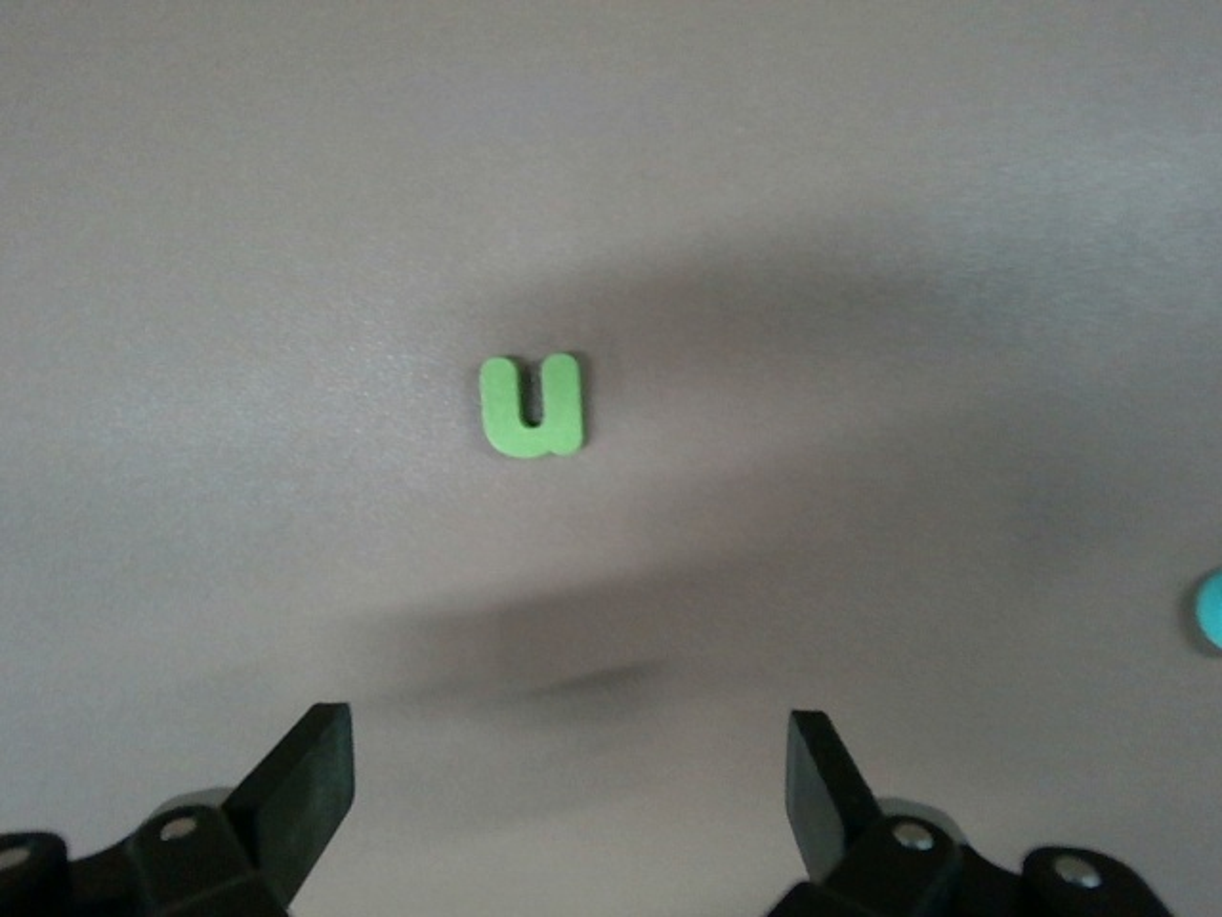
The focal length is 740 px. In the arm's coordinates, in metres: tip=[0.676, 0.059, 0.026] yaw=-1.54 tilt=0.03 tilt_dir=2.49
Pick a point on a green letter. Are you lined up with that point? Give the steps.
Green letter: at (558, 434)
Where the gripper would land: (580, 689)
Error right in the picture ≈ -0.003 m
Error up in the picture ≈ 0.068 m
Picture right, in the arm's axes = (cos(yaw), sin(yaw)) = (cos(-1.54), sin(-1.54)) = (0.031, -1.000)
Picture up, in the arm's axes = (-sin(yaw), cos(yaw)) = (1.000, 0.031)
Move = error right × picture right + error up × picture up = -0.003 × (0.031, -1.000) + 0.068 × (1.000, 0.031) = (0.068, 0.005) m
New position = tip + move = (0.676, 0.059) + (0.068, 0.005) = (0.744, 0.064) m
Distance to move = √(0.068² + 0.005²) = 0.068 m
Lined up (within 0.02 m)? 0.068 ≥ 0.02, so no
